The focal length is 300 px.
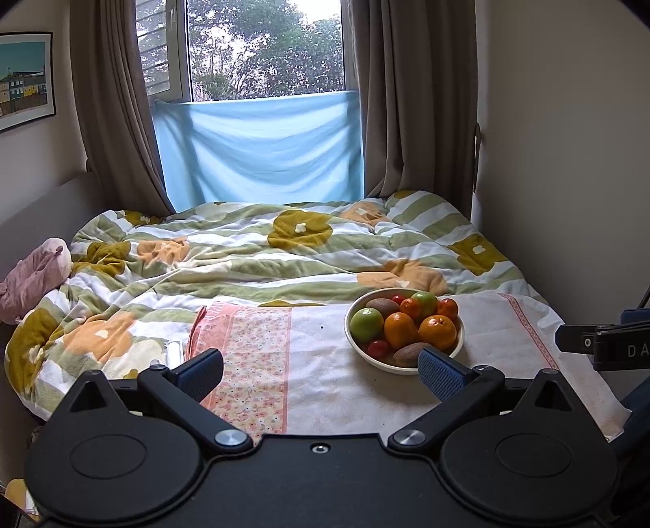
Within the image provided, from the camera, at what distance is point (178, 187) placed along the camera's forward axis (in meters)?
1.636

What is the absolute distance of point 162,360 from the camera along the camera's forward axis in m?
0.713

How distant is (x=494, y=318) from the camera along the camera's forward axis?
528 millimetres

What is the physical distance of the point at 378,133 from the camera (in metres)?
1.318

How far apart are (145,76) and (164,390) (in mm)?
1966

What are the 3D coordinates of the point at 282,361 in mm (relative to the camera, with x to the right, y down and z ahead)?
(-62, 129, 477)

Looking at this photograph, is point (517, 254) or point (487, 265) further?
point (517, 254)

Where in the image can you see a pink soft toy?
(37, 272)

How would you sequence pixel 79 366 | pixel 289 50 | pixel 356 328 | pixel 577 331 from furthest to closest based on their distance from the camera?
1. pixel 289 50
2. pixel 79 366
3. pixel 356 328
4. pixel 577 331

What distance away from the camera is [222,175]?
1.625 m

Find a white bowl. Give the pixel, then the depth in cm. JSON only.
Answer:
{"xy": [401, 371], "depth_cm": 40.6}

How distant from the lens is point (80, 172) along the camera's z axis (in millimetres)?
1254

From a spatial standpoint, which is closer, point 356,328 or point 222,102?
point 356,328

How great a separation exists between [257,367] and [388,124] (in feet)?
4.063

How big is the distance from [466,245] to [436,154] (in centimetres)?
61.0

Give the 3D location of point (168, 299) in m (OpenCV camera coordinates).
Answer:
(-0.524, 0.060, 0.957)

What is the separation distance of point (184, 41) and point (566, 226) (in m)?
2.040

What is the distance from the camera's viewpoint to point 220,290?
977 millimetres

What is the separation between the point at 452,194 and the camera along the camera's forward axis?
5.074 ft

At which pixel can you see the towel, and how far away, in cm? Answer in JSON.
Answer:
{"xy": [325, 366], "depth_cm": 46.7}
